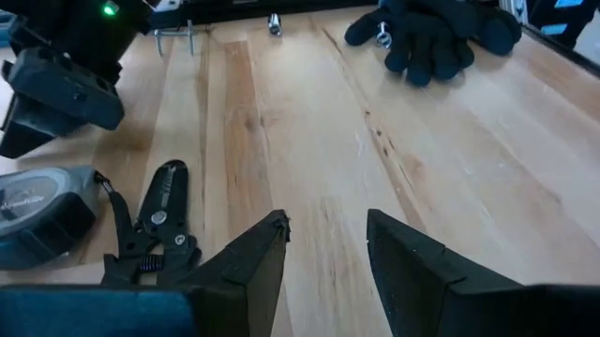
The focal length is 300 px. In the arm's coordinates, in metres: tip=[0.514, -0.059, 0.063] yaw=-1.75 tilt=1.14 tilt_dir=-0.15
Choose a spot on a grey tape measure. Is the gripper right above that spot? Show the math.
Grey tape measure: at (37, 215)
Spot straight below the gripper: (329, 297)
Offset right in the picture ≈ -0.150 m
Offset up in the picture ≈ 0.030 m
Picture right, in the arm's axes = (cos(yaw), sin(yaw)) = (cos(-1.75), sin(-1.75)) = (-0.178, -0.984)
Picture up, in the arm's axes = (-sin(yaw), cos(yaw)) = (0.984, -0.178)
Move = offset right · picture right + offset up · picture up = -0.150 · (-0.178, -0.984) + 0.030 · (0.984, -0.178) = (0.056, 0.142) m
Goal = tip + move = (0.514, -0.059) + (0.056, 0.142) = (0.570, 0.083) m
Length of the move = √(0.056² + 0.142²) = 0.153 m
Lined up (within 0.02 m)? 0.153 ≥ 0.02, so no
